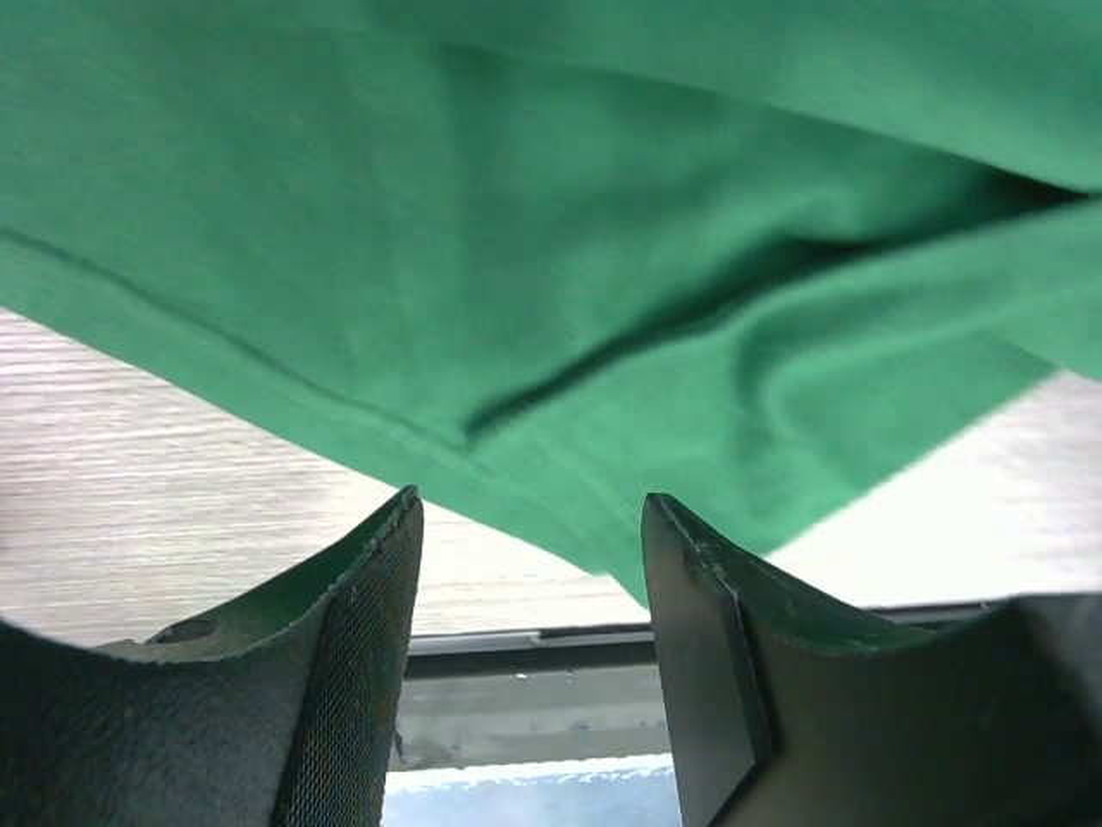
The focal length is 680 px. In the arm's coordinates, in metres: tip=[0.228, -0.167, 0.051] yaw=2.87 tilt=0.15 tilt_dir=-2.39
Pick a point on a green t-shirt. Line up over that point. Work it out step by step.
Green t-shirt: at (544, 262)
Spot straight below the gripper: (526, 381)
Gap right in the image ≈ 0.004 m
Gap up in the image ≈ 0.037 m
Image right, in the arm's axes = (cos(yaw), sin(yaw)) = (cos(2.87), sin(2.87)) = (-0.963, 0.268)
Image up, in the arm's axes = (-sin(yaw), cos(yaw)) = (-0.268, -0.963)
Move = gap right · image right + gap up · image up = 0.004 · (-0.963, 0.268) + 0.037 · (-0.268, -0.963) = (-0.014, -0.035) m
Goal = tip + move = (0.228, -0.167) + (-0.014, -0.035) = (0.214, -0.202) m
Distance to move = √((-0.014)² + (-0.035)²) = 0.038 m
Lined up already (within 0.02 m)? 0.038 ≥ 0.02, so no
